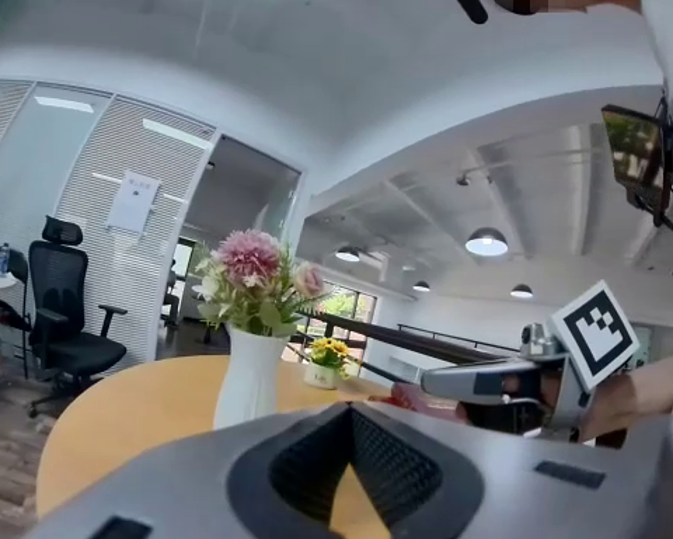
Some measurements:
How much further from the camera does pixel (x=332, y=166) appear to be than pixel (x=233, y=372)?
About 1.93 meters
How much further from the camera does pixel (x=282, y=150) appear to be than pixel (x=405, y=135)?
About 0.65 meters
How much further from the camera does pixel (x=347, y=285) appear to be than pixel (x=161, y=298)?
About 4.19 meters
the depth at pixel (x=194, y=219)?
About 3.68 meters
